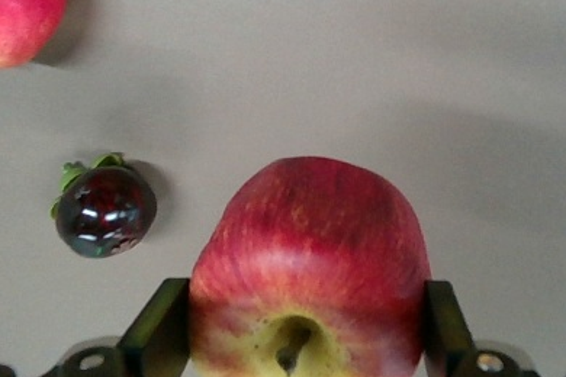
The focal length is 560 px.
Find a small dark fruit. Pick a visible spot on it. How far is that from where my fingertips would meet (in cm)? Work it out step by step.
Where the fingertips would meet: pixel (306, 323), depth ≈ 16.4 cm
Small dark fruit: pixel (102, 213), depth ≈ 34.5 cm
Ahead = object depth − fingertip depth = 34.5 − 16.4 = 18.1 cm
Right of the fingertips ≈ -13.7 cm
Down from the fingertips ≈ 0.1 cm
Total distance = √(ahead² + right² + down²) = √(18.1² + (-13.7)² + 0.1²) = 22.7 cm
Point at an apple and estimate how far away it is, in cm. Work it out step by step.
Location: (312, 270)
Edge pixels: (190, 286), (421, 305)
Apparent size = √((421 − 190)² + (305 − 286)²) = 232 px
Actual size ≈ 5.8 cm
Depth = focal length × actual size ÷ apparent size = 560 × 5.8 ÷ 232 = 14.0 cm
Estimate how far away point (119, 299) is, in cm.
41.7
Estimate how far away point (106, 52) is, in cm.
36.6
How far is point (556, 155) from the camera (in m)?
0.365
